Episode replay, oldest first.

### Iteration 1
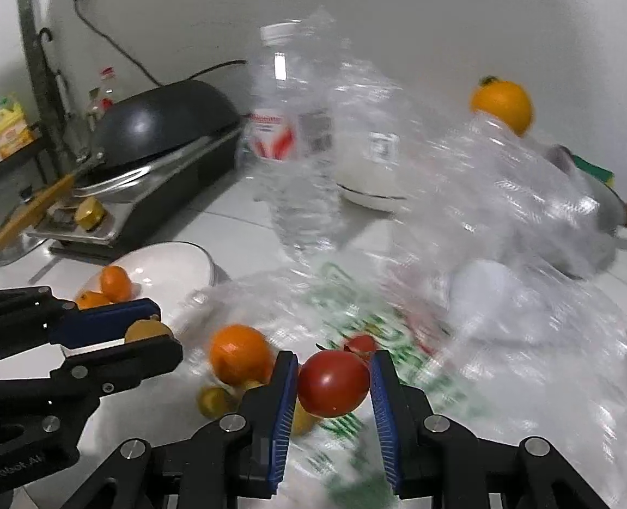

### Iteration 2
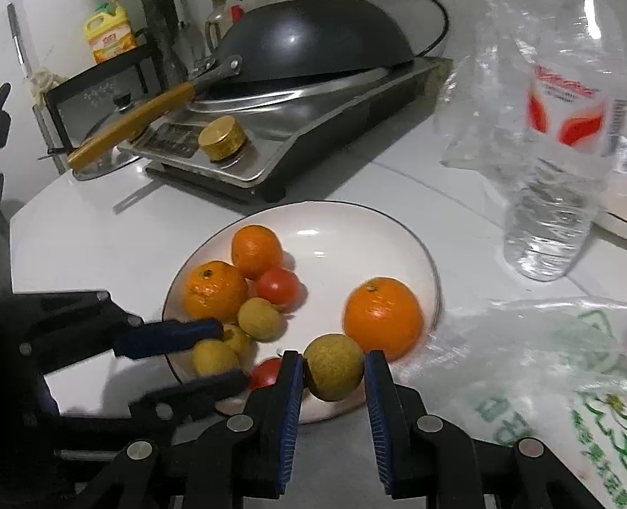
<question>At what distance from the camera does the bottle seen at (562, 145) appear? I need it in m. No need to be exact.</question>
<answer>0.15 m</answer>
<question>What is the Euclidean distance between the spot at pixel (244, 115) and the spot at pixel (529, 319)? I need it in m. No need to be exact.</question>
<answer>0.31 m</answer>
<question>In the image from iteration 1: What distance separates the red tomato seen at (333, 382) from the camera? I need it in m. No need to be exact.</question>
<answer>0.11 m</answer>
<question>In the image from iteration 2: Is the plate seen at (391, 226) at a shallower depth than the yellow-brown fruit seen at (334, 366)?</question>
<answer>nope</answer>
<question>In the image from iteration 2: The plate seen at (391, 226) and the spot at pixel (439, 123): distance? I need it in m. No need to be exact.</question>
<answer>0.16 m</answer>
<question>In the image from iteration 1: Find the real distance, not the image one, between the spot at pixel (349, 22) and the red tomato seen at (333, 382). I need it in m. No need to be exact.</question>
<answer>0.59 m</answer>
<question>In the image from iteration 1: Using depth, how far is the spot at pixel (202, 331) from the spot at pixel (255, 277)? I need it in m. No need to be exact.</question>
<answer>0.06 m</answer>
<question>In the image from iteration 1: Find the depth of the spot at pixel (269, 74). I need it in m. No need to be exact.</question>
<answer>0.25 m</answer>
